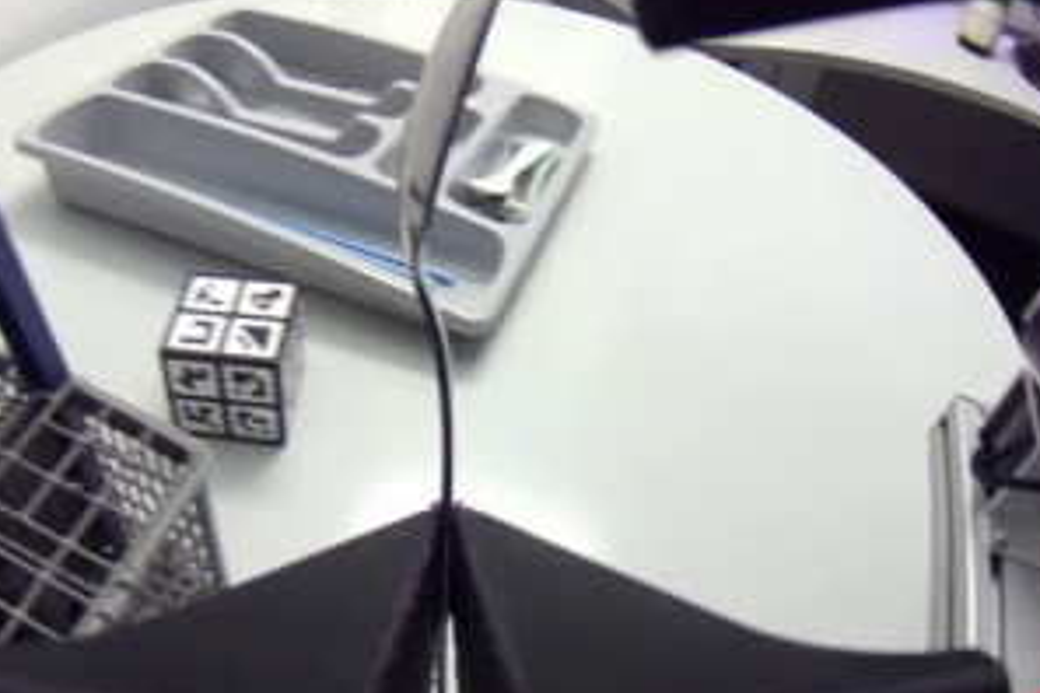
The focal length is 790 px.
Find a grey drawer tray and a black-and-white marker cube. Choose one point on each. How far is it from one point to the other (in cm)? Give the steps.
Grey drawer tray: at (232, 141), depth ≈ 52.3 cm
Black-and-white marker cube: at (232, 351), depth ≈ 35.9 cm
Difference across the image ≈ 14.7 cm
Depth difference = 52.3 - 35.9 = 16.4 cm
Distance = √(difference across the image² + depth difference²) = √(14.7² + 16.4²) = 22.0 cm
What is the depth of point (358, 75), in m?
0.674
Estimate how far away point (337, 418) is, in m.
0.413
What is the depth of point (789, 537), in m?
0.379
